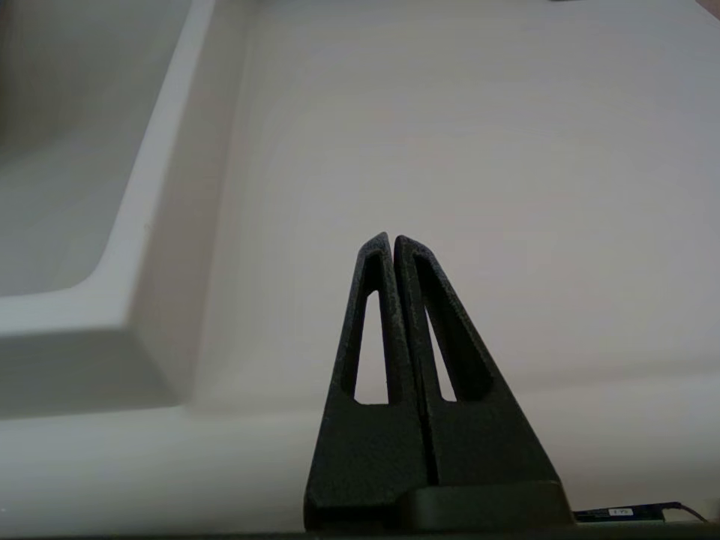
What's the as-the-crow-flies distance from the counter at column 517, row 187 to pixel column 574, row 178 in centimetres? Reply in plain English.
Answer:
The segment joining the counter at column 517, row 187 and pixel column 574, row 178 has a length of 3cm.
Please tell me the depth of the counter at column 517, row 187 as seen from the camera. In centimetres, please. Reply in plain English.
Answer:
Relative to the camera, the counter at column 517, row 187 sits at a depth of 26cm.
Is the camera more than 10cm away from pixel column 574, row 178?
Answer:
yes
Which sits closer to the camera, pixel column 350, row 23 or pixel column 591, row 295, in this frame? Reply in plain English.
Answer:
Of pixel column 350, row 23 and pixel column 591, row 295, nearest the camera position is pixel column 591, row 295.
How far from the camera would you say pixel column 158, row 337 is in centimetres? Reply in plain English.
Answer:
Judging by eye, pixel column 158, row 337 is 18cm from the camera.
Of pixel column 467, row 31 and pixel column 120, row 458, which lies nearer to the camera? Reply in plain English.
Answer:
When pixel column 467, row 31 and pixel column 120, row 458 are compared by distance to the camera, the closer is pixel column 120, row 458.
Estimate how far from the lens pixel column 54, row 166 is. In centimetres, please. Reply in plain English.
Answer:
The depth of pixel column 54, row 166 is 36cm.
